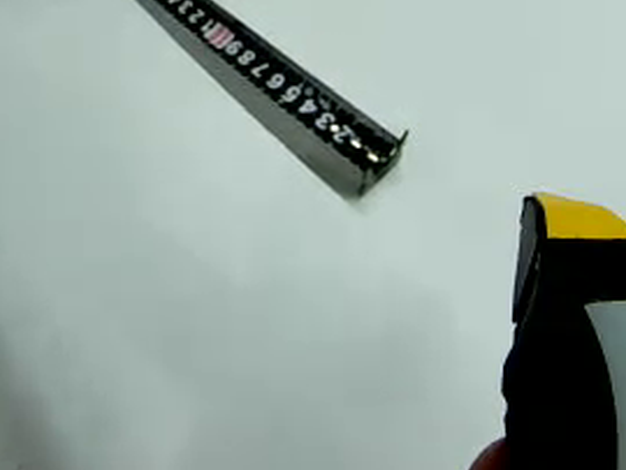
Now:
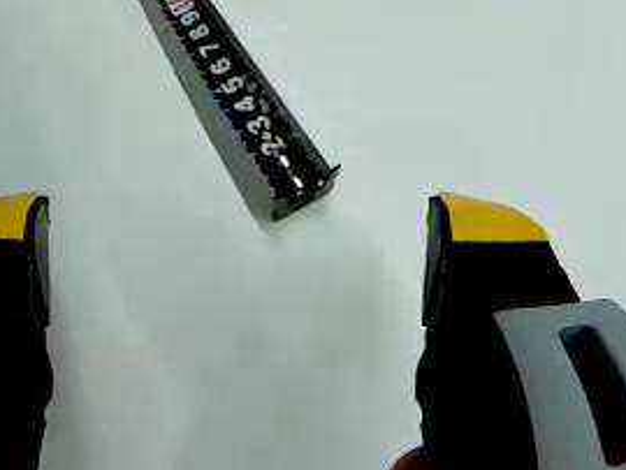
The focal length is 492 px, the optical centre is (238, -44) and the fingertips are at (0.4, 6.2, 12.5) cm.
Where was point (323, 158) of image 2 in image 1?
[388, 132]
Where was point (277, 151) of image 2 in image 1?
[347, 138]
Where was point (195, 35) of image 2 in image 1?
[244, 61]
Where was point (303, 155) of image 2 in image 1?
[371, 134]
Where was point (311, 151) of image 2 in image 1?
[377, 129]
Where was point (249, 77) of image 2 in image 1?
[304, 84]
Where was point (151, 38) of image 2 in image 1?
[202, 73]
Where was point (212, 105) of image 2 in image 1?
[280, 115]
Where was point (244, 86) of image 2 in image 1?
[302, 92]
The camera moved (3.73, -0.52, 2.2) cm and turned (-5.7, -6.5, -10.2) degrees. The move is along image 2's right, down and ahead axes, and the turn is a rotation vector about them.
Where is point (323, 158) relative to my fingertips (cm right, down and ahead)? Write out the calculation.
Same point in image 1: (388, 132)
Lens distortion: large, but it mostly cancels out here
With the camera's turn undone = (388, 132) rotated by (5.7, 6.5, 10.2) degrees = (415, 113)
Parallax in x = 415 − 323 = 92 px
Pixels from centre = 415 − 238 = 177 px
Depth = (focal length × move right − pixels from centre × move ahead) / parallax = (492 × 3.73 − 177 × 2.2) / 92 = (1835.16 − 389.4) / 92 = 1445.76 / 92 = 15.7 cm
Right of the camera ≈ 2.9 cm
Down from the camera ≈ 7.0 cm
From the fingertips = (right, down, depth) − fingertips = (2.9, 7.0, 15.7) − (0.4, 6.2, 12.5) = (2.5, 0.8, 3.2) cm
If I closed now, would that point be between the fingertips? no
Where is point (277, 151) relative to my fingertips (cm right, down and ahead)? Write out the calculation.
Same point in image 1: (347, 138)
Lens distortion: large, but it mostly cancels out here
With the camera's turn undone = (347, 138) rotated by (5.7, 6.5, 10.2) degrees = (372, 110)
Parallax in x = 372 − 277 = 95 px
Pixels from centre = 372 − 238 = 134 px
Depth = (focal length × move right − pixels from centre × move ahead) / parallax = (492 × 3.73 − 134 × 2.2) / 95 = (1835.16 − 294.8) / 95 = 1540.36 / 95 = 16.2 cm
Right of the camera ≈ 1.4 cm
Down from the camera ≈ 6.8 cm
From the fingertips = (right, down, depth) − fingertips = (1.4, 6.8, 16.2) − (0.4, 6.2, 12.5) = (1.0, 0.6, 3.7) cm
If I closed now, would that point be between the fingertips? no
